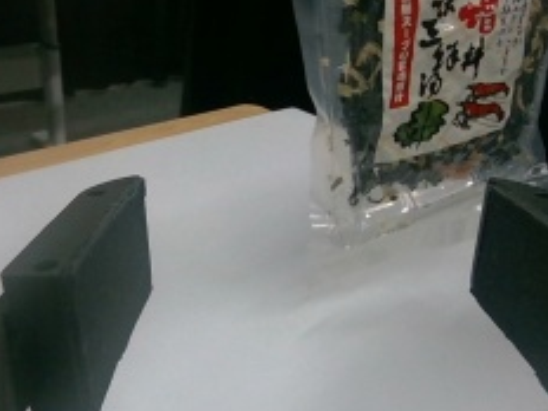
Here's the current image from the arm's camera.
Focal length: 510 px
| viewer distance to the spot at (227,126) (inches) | 25 |
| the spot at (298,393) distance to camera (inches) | 11 |
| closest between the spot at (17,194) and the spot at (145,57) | spot at (17,194) |
